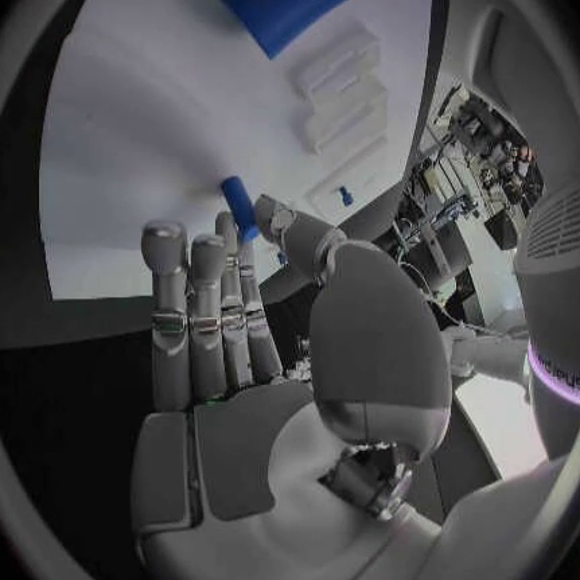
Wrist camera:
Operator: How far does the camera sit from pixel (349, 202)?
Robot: 21.3cm
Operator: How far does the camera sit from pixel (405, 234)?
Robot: 111.5cm
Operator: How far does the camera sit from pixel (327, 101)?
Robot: 10.3cm
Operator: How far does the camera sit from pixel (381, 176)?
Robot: 24.4cm
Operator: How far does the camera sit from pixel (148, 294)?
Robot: 21.6cm
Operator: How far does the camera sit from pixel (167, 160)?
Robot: 9.1cm
